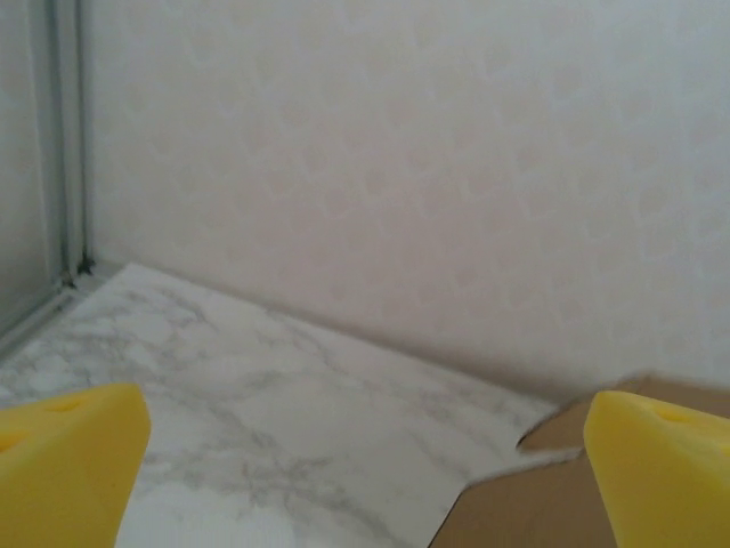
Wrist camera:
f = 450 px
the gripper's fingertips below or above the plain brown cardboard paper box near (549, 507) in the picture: above
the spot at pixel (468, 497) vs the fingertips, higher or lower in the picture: lower
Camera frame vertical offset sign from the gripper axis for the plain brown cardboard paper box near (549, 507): down
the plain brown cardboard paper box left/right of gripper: right
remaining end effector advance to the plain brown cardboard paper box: 6 centimetres
